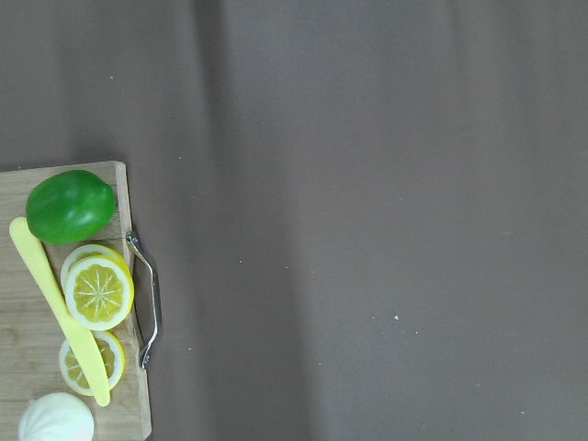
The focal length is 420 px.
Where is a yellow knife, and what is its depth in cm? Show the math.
Pixel: (31, 250)
Opposite edges: (16, 219), (109, 397)
Span in the image = √((109 - 16)² + (397 - 219)²) = 201 px
True span ≈ 16.8 cm
Depth = focal length × true span / span in the image = 420 × 16.8 / 201 = 35.1 cm
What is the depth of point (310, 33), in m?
0.341
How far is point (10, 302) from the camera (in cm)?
36.6
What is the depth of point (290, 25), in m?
0.342
